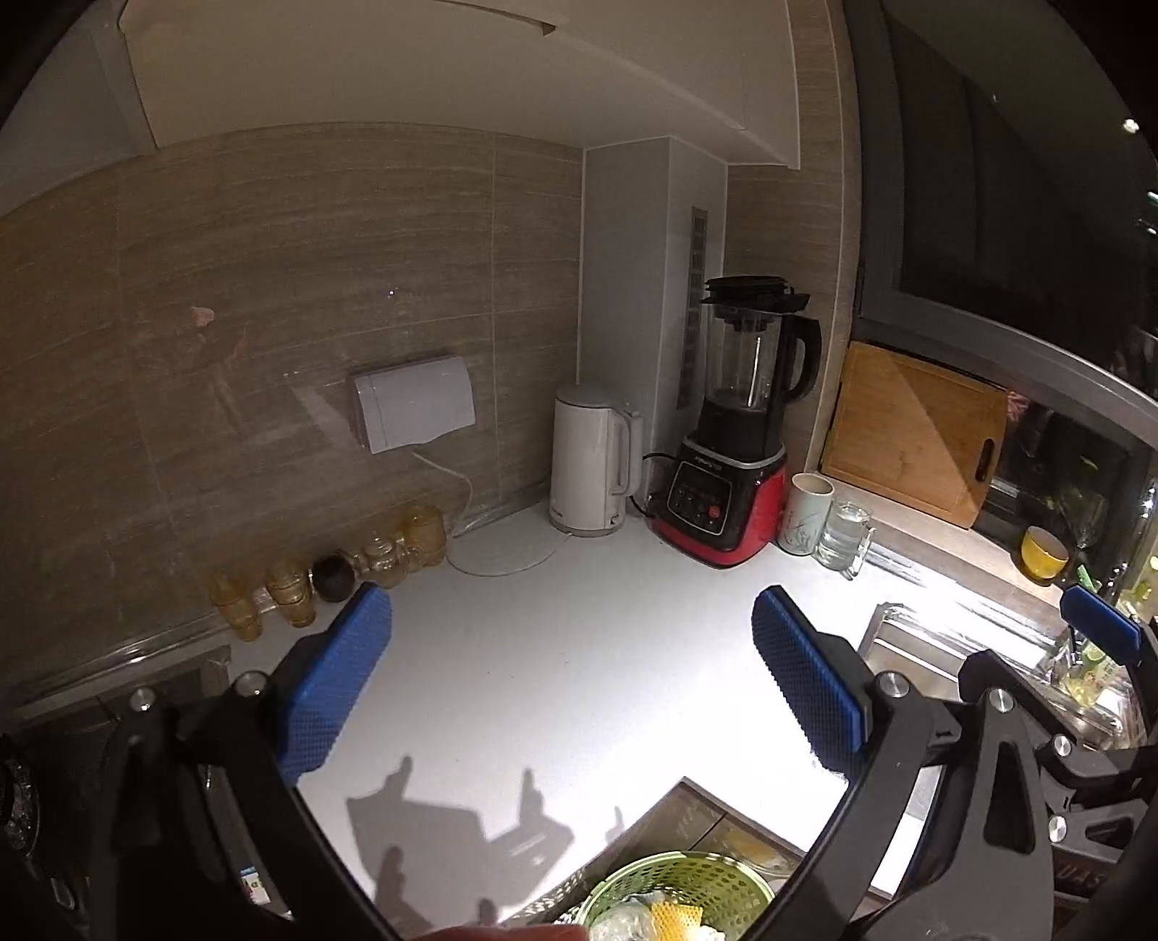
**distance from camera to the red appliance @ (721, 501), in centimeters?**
71.3 cm

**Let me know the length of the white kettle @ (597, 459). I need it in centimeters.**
26.5 cm

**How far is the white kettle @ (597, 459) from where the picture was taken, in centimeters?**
76.3 cm

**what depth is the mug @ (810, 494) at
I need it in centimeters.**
70.4 cm

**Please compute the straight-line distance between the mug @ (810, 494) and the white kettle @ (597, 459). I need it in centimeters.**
38.5 cm

